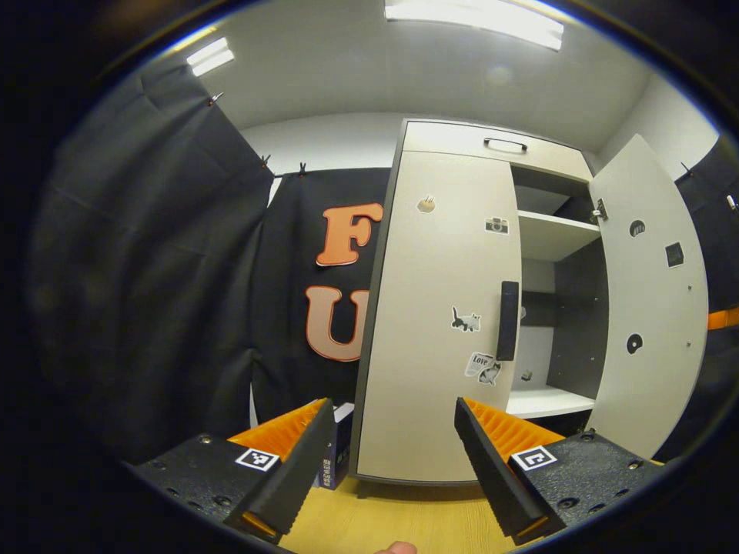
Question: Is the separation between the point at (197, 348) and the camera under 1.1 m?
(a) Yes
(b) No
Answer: (a)

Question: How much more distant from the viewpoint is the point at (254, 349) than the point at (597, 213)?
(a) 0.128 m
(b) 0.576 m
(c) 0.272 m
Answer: (b)

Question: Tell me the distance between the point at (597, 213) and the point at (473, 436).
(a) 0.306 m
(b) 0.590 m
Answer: (b)

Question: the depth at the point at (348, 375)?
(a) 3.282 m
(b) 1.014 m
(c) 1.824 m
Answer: (b)

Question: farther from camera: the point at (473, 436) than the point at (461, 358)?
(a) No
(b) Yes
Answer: (a)

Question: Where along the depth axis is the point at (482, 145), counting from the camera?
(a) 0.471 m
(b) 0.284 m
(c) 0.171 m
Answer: (a)

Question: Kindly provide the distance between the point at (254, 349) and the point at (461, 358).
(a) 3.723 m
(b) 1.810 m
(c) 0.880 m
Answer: (c)

